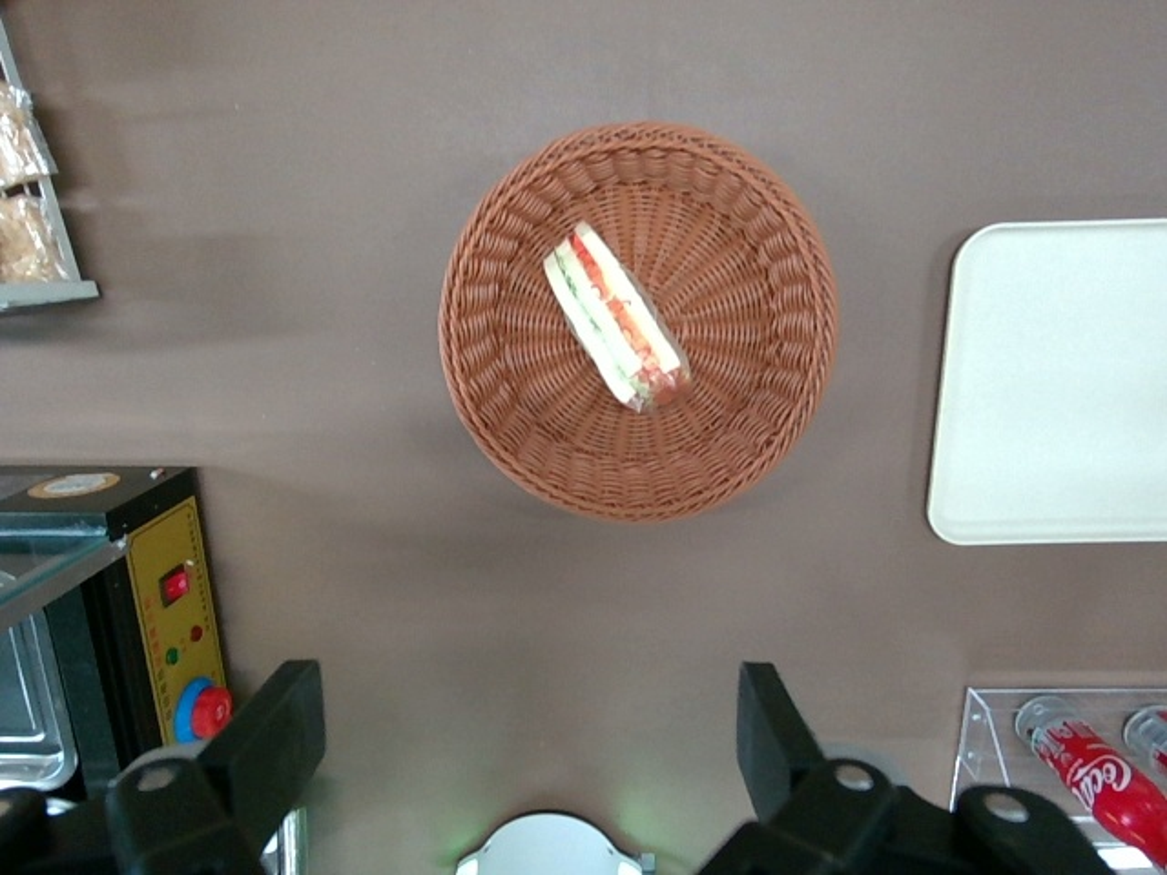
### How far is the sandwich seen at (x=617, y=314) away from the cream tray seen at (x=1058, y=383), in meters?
0.380 meters

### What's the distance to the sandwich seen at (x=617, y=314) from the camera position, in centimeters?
48.0 centimeters

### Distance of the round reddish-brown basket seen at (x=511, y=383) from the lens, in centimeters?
57.9 centimeters

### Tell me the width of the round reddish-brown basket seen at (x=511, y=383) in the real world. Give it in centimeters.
29.0 centimeters

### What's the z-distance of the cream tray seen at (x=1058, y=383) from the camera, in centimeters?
57.6 centimeters

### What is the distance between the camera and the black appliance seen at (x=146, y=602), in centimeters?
54.3 centimeters

